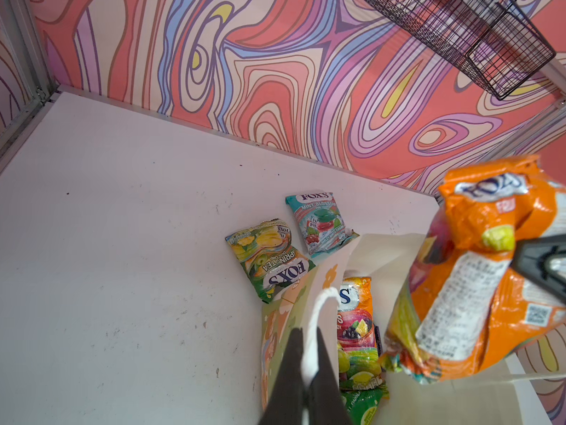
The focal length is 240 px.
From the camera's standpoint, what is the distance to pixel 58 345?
12.09 inches

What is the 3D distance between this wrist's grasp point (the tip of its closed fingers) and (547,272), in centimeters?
14.3

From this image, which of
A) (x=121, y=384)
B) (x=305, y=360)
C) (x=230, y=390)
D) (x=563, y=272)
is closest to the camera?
(x=305, y=360)

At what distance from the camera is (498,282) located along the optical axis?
0.407 feet

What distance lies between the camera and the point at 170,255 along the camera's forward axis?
16.12 inches

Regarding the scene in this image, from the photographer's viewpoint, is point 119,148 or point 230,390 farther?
point 119,148

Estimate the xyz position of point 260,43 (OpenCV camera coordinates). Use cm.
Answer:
(-4.6, -32.8, 49.1)

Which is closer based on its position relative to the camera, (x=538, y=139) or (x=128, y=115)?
(x=128, y=115)

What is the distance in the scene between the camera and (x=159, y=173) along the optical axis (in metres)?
0.48

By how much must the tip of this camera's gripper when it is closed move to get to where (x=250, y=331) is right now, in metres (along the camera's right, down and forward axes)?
(-0.058, 0.130, 0.297)

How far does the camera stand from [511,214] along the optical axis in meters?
0.12

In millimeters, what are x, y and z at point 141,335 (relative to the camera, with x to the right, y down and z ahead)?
(-191, 155, 340)

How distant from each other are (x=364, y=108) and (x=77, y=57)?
633 mm

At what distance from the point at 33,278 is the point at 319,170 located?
590mm

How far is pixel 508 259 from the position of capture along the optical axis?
0.12 metres

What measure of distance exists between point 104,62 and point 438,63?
2.425 ft

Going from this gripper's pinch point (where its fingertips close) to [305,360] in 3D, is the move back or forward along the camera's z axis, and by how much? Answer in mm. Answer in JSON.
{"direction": "back", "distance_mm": 20}

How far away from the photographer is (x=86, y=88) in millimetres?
537

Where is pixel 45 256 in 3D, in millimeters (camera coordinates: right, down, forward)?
(-321, 56, 348)

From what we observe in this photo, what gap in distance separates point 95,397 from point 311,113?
62.4 cm

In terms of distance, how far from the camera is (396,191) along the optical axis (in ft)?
2.61

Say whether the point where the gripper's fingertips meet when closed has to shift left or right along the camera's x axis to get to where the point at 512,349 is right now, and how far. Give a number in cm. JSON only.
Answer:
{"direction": "right", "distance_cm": 13.6}

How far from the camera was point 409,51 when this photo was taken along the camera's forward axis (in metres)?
0.52

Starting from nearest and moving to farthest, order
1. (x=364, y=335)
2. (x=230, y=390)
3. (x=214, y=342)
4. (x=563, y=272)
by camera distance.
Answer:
(x=563, y=272), (x=364, y=335), (x=230, y=390), (x=214, y=342)

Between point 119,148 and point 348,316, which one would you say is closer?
point 348,316

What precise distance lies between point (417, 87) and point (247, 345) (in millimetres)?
671

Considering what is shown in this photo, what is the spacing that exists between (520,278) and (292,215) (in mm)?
444
